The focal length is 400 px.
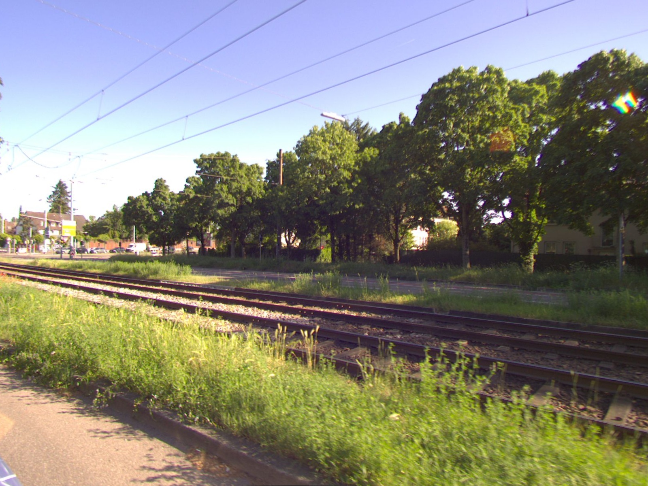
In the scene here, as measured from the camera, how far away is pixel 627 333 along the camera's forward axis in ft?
25.5

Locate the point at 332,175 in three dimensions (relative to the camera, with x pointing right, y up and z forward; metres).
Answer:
(0.59, 5.07, 31.17)

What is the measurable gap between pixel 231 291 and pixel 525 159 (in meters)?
19.8

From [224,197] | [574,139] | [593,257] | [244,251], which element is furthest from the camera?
[244,251]

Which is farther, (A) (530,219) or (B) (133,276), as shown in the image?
(A) (530,219)

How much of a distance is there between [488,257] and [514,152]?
56.7 ft

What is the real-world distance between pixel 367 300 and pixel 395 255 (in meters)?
33.8

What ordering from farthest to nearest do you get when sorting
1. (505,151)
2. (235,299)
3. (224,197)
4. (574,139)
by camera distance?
(224,197)
(505,151)
(574,139)
(235,299)

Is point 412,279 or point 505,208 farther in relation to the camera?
point 505,208

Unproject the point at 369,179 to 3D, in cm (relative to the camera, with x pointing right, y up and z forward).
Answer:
(378, 527, 3456)

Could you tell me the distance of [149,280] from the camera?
19.9m

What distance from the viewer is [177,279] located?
18.7 meters

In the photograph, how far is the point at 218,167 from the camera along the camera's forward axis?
41885 mm

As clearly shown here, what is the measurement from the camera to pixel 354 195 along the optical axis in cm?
3120

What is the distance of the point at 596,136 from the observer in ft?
64.6

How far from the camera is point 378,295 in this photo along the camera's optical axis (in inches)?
463

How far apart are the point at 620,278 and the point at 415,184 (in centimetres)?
1084

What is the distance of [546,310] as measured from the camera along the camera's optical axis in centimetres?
899

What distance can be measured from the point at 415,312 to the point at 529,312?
251 centimetres

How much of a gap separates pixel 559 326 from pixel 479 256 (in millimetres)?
31937

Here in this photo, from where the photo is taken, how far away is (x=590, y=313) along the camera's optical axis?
851 centimetres

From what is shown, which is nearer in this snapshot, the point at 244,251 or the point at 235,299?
the point at 235,299

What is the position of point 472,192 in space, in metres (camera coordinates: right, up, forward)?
(8.36, 2.79, 23.67)
